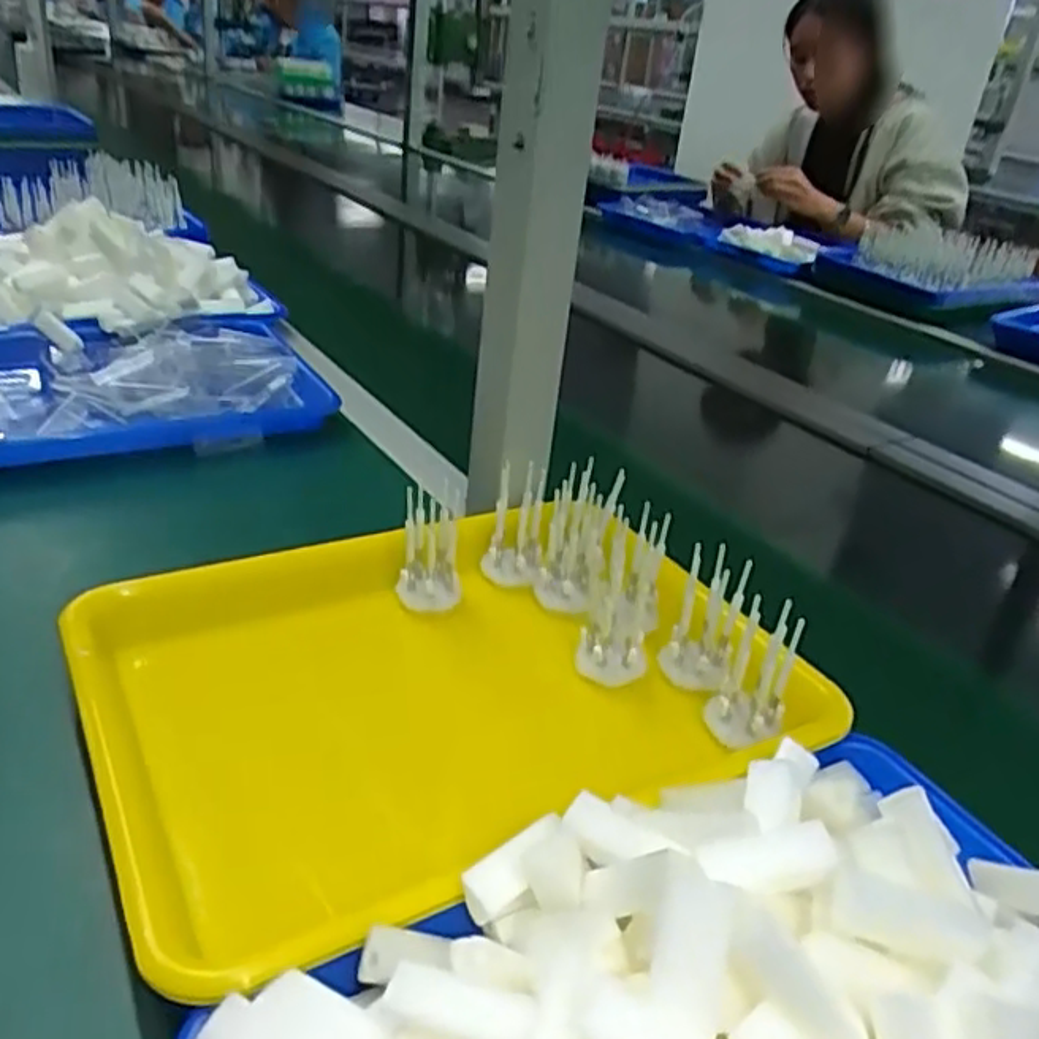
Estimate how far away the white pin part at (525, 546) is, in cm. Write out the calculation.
Endpoints: (532, 463), (503, 588)
True size: about 7.9 cm
Size in pixels = sqrt((532 - 503)^2 + (588 - 463)^2) = 128 px
Focal length: about 890 px
Distance from the camera = focal length * true size / size in pixels = 890 * 7.9 / 128 = 54.9 cm
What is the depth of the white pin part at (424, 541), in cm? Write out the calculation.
Endpoints: (419, 485), (419, 613)
True size: about 7.6 cm
Size in pixels = 613 - 485 = 128 px
Distance from the camera = focal length * true size / size in pixels = 890 * 7.6 / 128 = 52.8 cm
